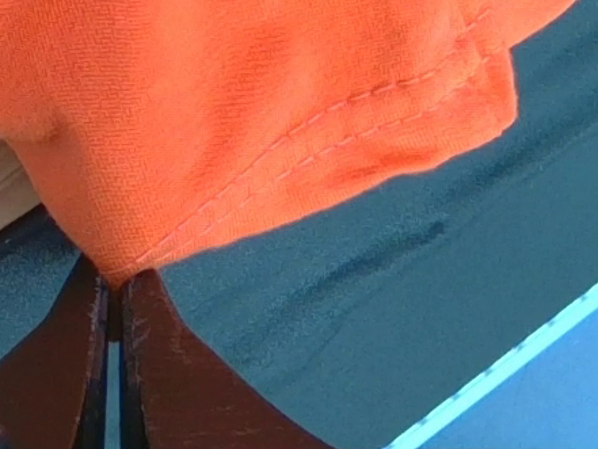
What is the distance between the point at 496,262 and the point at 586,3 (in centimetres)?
6.3

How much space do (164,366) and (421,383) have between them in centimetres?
14.3

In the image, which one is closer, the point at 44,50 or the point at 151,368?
the point at 151,368

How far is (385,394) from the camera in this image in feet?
0.731

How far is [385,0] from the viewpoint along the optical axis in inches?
5.39

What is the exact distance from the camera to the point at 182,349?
3.95 inches

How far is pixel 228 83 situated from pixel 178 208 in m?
0.020

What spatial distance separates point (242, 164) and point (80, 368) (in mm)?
52

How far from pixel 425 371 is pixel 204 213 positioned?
0.355 ft

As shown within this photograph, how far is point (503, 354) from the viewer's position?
24.5cm

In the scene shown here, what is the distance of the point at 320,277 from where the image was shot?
0.190 meters

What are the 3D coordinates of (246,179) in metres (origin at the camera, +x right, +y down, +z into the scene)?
(-0.009, -0.007, 0.137)

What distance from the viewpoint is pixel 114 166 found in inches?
4.95

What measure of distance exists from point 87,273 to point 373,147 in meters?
0.053

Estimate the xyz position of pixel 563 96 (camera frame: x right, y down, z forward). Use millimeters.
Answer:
(56, -28, 206)

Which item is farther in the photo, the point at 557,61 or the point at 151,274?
the point at 557,61

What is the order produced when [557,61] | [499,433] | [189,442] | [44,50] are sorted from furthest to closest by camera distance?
[499,433], [557,61], [44,50], [189,442]

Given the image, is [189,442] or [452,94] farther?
[452,94]

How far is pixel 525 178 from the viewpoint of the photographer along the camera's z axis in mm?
213

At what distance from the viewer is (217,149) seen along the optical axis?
132 millimetres

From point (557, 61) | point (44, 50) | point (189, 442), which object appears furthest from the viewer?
point (557, 61)

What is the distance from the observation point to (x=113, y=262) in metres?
0.132

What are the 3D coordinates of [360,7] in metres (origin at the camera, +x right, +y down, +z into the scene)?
(0.009, -0.033, 0.136)
